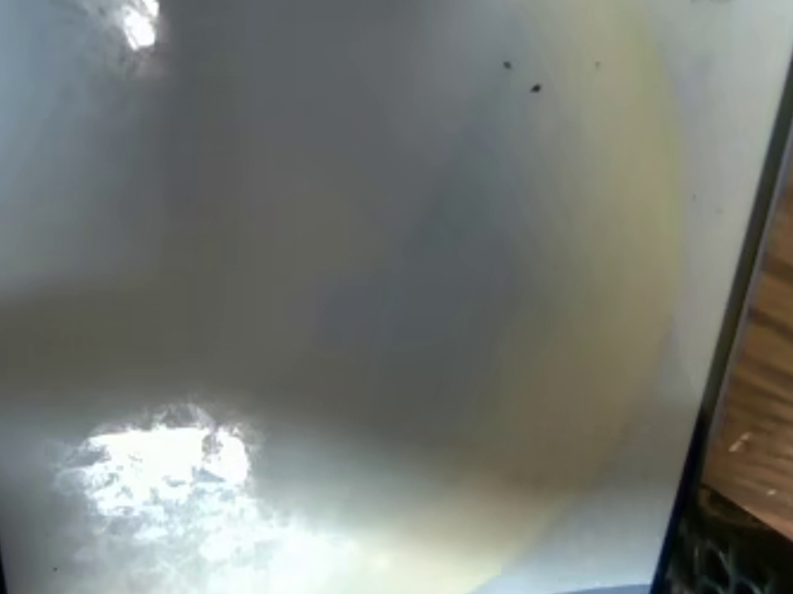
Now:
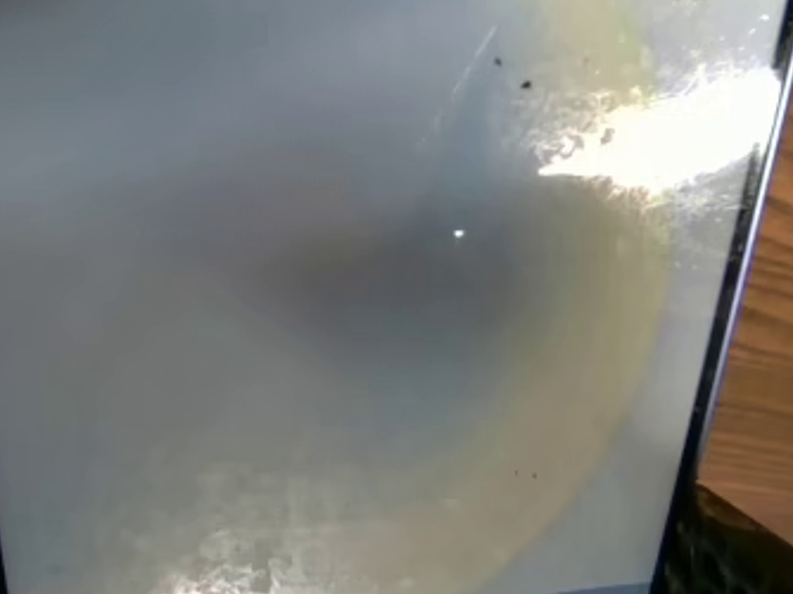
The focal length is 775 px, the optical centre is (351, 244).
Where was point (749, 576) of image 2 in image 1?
on the gripper
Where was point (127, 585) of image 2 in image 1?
moved
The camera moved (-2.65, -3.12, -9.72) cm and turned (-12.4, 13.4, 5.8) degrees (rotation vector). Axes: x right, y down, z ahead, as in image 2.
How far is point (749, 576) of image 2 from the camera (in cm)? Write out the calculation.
Same point in image 1: it moves with the camera, so can't triangulate
Depth by eye ≈ 7.4 cm
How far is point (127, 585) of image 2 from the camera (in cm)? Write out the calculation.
Same point in image 1: it moved, so can't triangulate
Depth by eye ≈ 7.8 cm
